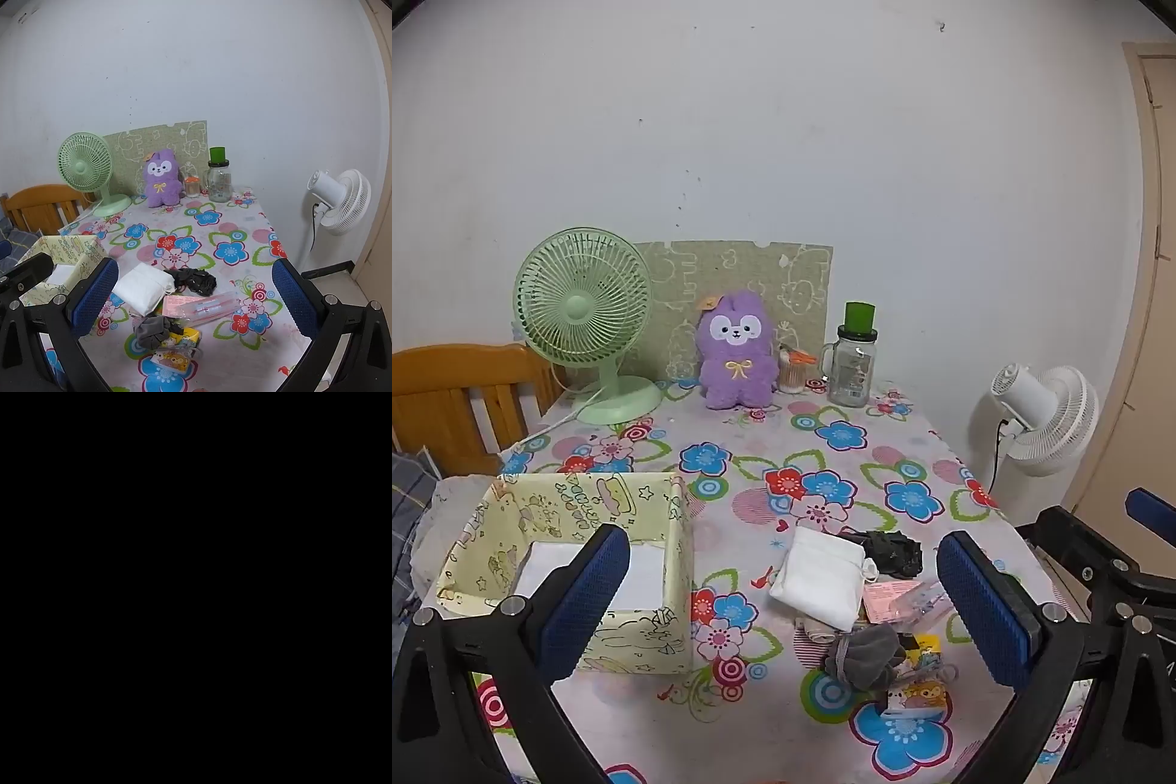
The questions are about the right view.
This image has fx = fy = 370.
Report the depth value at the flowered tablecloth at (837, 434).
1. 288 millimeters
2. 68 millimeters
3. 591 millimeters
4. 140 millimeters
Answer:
3. 591 millimeters
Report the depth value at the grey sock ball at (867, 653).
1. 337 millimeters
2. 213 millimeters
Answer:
2. 213 millimeters
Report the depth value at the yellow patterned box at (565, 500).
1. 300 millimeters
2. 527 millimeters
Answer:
1. 300 millimeters
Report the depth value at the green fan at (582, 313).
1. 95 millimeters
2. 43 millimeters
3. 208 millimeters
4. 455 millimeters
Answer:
4. 455 millimeters
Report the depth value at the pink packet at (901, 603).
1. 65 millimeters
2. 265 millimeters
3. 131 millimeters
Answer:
2. 265 millimeters
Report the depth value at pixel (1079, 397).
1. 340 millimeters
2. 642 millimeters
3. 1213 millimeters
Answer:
2. 642 millimeters
